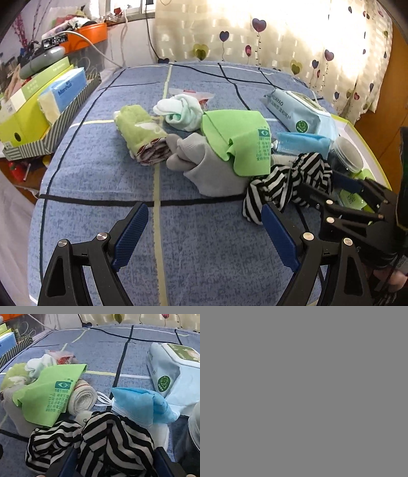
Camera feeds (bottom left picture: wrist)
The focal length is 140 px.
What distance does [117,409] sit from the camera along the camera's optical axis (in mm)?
175

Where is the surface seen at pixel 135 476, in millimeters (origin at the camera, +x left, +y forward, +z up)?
(-29, 102, -66)

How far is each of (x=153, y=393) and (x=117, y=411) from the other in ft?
0.23

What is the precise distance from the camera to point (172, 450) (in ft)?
0.44

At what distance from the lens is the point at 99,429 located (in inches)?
4.23

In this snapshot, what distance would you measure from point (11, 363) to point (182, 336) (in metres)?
0.56

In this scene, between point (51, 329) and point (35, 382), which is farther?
point (51, 329)

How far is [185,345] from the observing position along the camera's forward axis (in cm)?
37.0

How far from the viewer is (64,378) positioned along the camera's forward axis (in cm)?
16.4

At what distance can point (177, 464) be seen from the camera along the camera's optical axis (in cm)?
7.6

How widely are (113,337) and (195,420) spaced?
377mm

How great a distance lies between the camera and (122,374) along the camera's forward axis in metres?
0.25

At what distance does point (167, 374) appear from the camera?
177 millimetres

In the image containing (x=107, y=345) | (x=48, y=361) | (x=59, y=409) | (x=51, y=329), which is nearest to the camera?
(x=59, y=409)

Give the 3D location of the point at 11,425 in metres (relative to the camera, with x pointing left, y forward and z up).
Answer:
(0.140, 0.189, -0.041)

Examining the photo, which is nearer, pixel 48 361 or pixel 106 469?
pixel 106 469

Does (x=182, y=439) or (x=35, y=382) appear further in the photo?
(x=35, y=382)

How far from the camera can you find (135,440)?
0.11m

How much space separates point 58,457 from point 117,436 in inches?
2.56

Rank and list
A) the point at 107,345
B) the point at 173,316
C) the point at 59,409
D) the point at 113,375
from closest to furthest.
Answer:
1. the point at 59,409
2. the point at 113,375
3. the point at 107,345
4. the point at 173,316

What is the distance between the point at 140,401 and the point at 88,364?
0.653ft

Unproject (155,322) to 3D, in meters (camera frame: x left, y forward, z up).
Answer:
(-0.210, 0.489, 0.296)

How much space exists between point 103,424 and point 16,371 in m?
0.25
